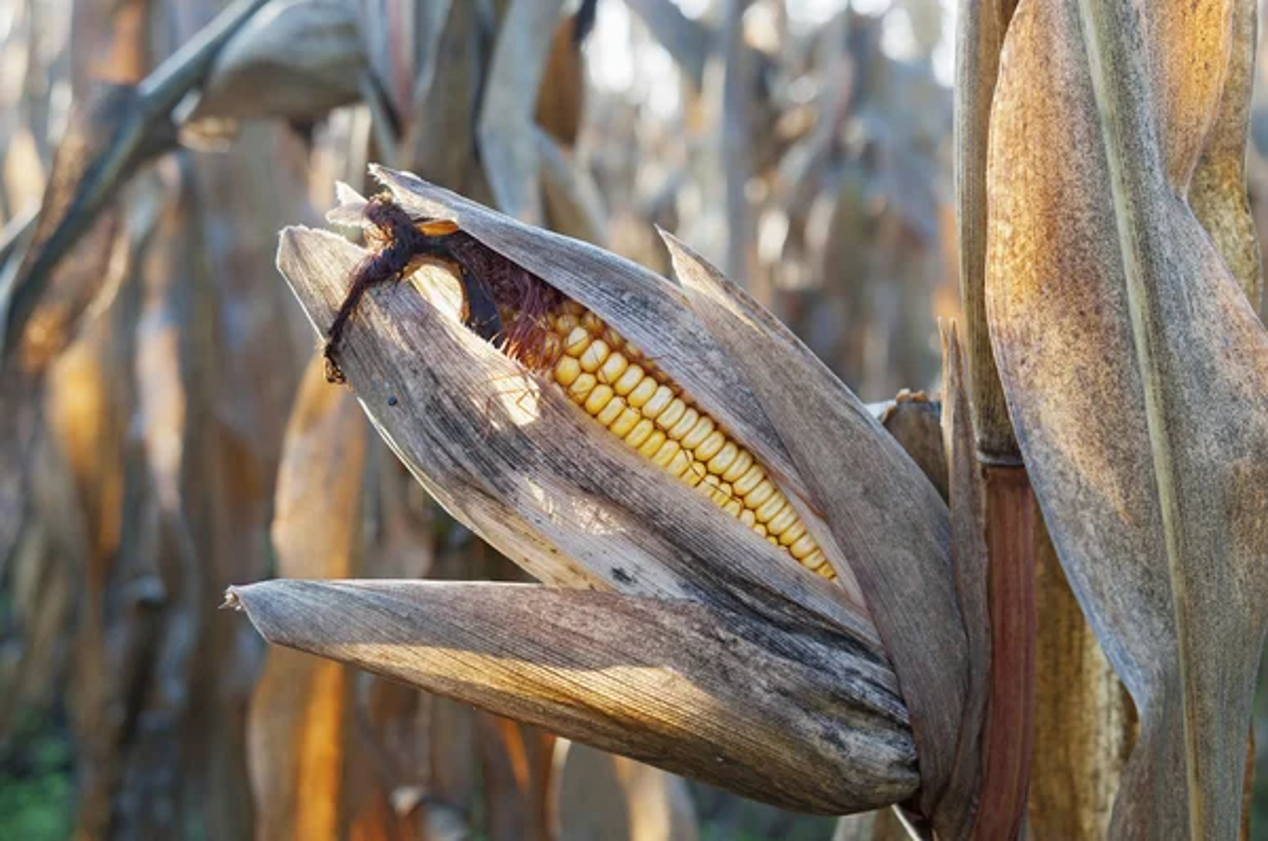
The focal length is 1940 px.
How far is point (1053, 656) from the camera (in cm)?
60.8
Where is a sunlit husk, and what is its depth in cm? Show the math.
Pixel: (622, 677)
Edges: (235, 588), (914, 753)
Apparent span = sqrt((914 - 235)^2 + (753 - 588)^2) = 699 px
True span: about 19.0 cm
Distance from the camera = focal length * true span / apparent span = 1940 * 19.0 / 699 = 52.7 cm
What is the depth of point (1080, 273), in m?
0.52
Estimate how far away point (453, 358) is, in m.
0.56
